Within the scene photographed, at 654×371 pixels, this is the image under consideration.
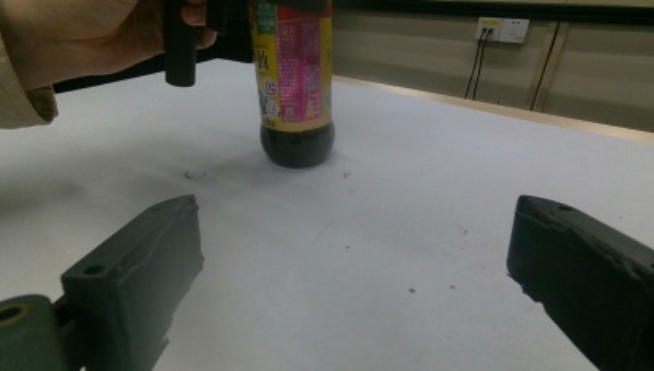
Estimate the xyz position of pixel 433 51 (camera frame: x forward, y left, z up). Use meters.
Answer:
(1.480, -0.458, 0.579)

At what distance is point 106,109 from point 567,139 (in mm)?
535

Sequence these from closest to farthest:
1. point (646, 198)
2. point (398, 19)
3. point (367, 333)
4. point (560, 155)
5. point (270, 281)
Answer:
1. point (367, 333)
2. point (270, 281)
3. point (646, 198)
4. point (560, 155)
5. point (398, 19)

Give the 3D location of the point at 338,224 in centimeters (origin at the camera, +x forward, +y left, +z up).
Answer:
(22.8, -0.8, -2.6)

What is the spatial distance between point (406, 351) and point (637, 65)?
4.758ft

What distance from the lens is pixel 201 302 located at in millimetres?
173

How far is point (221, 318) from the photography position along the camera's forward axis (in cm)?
16.5

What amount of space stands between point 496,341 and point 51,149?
0.41 meters

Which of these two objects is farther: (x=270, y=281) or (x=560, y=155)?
(x=560, y=155)

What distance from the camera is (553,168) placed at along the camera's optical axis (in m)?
0.30

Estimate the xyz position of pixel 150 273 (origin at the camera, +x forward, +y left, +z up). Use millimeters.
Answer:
(66, 34, -17)

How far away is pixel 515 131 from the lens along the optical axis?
36.3 centimetres

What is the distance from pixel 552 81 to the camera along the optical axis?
4.235 ft

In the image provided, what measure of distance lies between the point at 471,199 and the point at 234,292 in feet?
0.59

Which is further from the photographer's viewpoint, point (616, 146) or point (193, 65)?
point (616, 146)

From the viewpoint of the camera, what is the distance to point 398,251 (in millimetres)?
207

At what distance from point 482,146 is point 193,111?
33.5 centimetres

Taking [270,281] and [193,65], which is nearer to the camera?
[270,281]

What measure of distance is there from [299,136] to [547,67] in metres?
1.36

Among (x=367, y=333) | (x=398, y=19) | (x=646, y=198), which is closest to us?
(x=367, y=333)

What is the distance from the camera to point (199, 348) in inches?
5.98

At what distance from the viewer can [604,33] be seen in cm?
113.7

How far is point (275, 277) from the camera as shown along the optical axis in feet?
0.62
